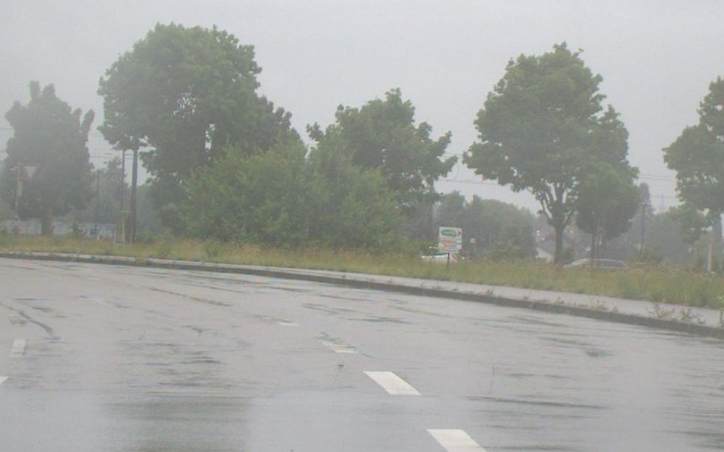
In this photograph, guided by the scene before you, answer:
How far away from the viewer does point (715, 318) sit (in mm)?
39910

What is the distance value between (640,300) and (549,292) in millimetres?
4722

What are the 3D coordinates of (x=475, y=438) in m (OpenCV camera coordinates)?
(0.75, 1.40, 18.26)

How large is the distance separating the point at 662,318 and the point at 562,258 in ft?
52.8

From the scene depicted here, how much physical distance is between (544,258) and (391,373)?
36.1m

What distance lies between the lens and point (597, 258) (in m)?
57.3

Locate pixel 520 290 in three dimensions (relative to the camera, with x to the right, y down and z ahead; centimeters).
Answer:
(287, 116, 4989)

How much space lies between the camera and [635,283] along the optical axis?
50.4 metres

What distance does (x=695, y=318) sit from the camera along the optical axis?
134 ft

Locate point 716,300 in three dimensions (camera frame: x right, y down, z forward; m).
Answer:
(5.93, 1.24, 46.14)

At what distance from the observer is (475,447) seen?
698 inches

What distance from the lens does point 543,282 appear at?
54.8m

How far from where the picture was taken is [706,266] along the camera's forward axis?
51.6m

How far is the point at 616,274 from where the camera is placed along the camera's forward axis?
54347 mm

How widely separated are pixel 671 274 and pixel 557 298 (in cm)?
245

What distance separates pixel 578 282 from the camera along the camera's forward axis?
2092 inches

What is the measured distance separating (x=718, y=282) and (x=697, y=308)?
4607 mm
